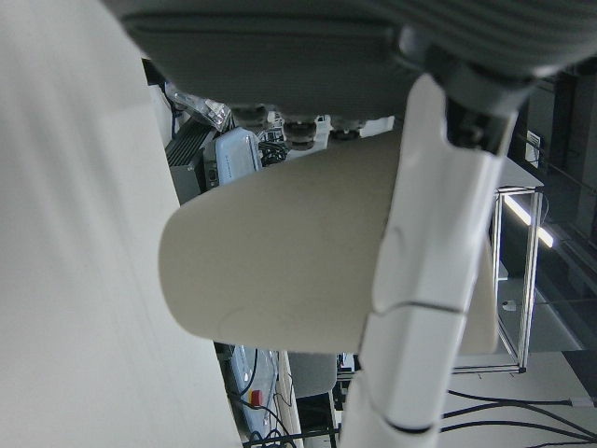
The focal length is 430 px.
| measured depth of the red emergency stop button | 79.7 centimeters. |
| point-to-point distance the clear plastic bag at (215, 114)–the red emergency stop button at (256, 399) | 51.3 centimeters. |
